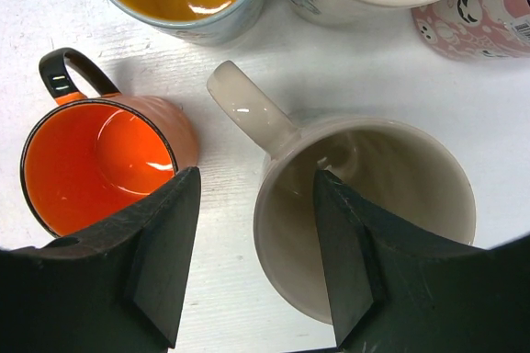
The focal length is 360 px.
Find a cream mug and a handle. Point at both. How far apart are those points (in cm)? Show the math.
Cream mug: at (387, 159), depth ≈ 22.1 cm
Handle: at (250, 108), depth ≈ 15.8 cm
Gap across the image ≈ 8.6 cm
Depth gap = 22.1 − 15.8 = 6.3 cm
Distance = √(gap across the image² + depth gap²) = √(8.6² + 6.3²) = 10.7 cm
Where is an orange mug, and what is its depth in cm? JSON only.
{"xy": [98, 153], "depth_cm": 26.9}
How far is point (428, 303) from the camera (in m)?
0.06
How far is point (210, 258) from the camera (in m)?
0.29
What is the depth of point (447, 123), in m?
0.28
